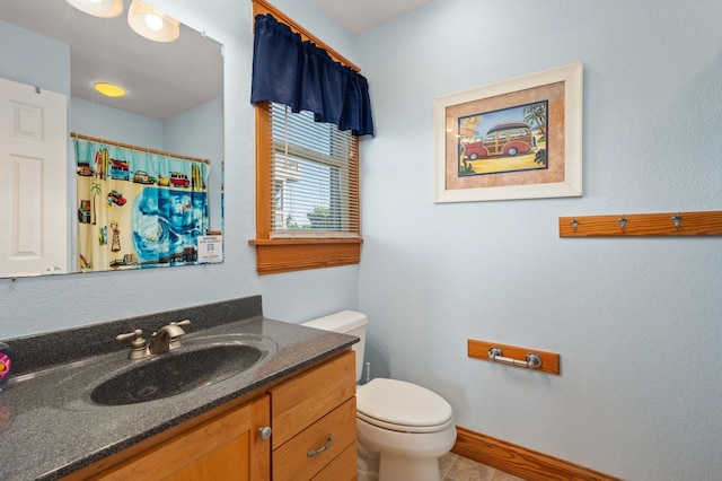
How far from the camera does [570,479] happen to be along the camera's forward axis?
1.49 meters

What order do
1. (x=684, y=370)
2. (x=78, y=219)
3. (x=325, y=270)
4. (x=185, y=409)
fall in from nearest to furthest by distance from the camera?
(x=185, y=409) → (x=78, y=219) → (x=684, y=370) → (x=325, y=270)

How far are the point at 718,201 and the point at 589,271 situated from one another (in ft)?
1.66

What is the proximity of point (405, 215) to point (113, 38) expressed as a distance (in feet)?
4.97

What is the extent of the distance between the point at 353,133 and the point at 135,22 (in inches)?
48.2

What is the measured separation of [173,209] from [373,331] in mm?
1400

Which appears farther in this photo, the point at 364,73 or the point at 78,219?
the point at 364,73

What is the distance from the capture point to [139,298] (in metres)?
1.12

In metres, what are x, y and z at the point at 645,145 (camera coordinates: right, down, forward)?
(1.21, -0.41, 1.36)

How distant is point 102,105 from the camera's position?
3.41ft

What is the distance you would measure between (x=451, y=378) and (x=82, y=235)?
1.80 meters

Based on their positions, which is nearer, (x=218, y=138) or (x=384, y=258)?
(x=218, y=138)

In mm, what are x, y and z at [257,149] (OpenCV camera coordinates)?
(-487, -428, 1508)

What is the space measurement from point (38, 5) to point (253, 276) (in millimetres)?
1113

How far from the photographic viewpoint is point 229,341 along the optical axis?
3.83ft

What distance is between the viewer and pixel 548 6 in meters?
1.55

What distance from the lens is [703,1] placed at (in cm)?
126

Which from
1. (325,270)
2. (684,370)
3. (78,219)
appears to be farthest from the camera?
(325,270)

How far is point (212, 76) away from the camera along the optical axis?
135cm

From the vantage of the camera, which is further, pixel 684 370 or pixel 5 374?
pixel 684 370

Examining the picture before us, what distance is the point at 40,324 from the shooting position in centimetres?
92

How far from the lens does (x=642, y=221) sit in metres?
1.35

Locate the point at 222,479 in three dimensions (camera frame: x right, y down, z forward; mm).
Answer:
(-329, 568, 762)
